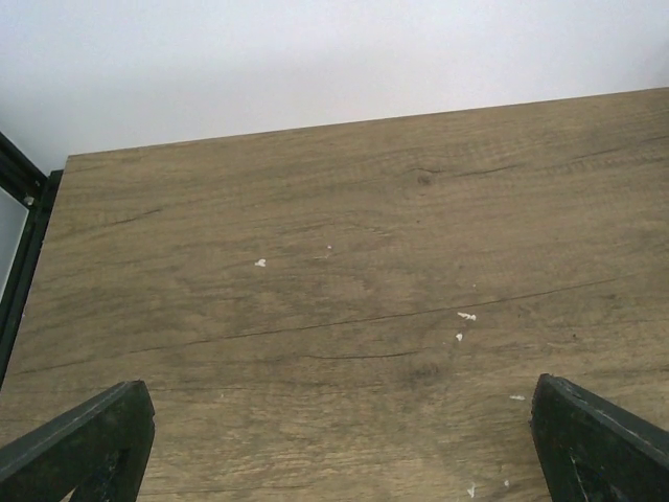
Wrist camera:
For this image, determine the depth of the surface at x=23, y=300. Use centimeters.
It's about 38.1 cm away.
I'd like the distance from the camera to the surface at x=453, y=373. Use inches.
12.4 in, roughly.
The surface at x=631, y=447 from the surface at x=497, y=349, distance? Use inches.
Around 10.8 in.
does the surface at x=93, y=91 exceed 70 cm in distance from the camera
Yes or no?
no
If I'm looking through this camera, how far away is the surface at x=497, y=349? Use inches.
Approximately 12.7 in.
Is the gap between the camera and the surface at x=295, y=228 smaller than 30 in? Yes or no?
yes
